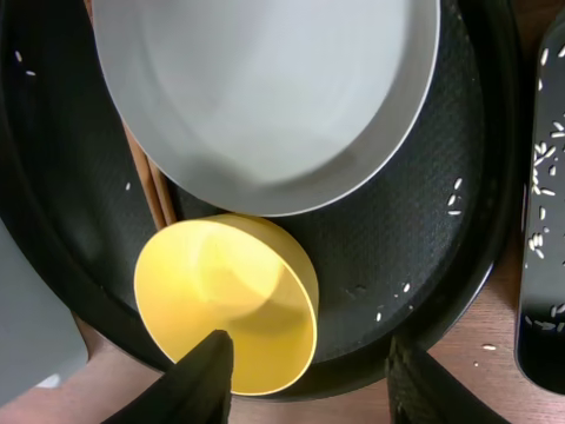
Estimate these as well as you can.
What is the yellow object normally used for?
Holding food or drink
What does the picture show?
A black gripper reaches toward a yellow cup-like bowl beside a larger grey bowl and brown sticks on a black tray, with white rice-like grains scattered around.
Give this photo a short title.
Dishes and scattered grains
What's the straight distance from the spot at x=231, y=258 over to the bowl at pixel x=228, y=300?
around 3.6 cm
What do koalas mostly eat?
Koalas mostly eat eucalyptus leaves.
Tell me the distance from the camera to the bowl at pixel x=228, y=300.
around 28.3 cm
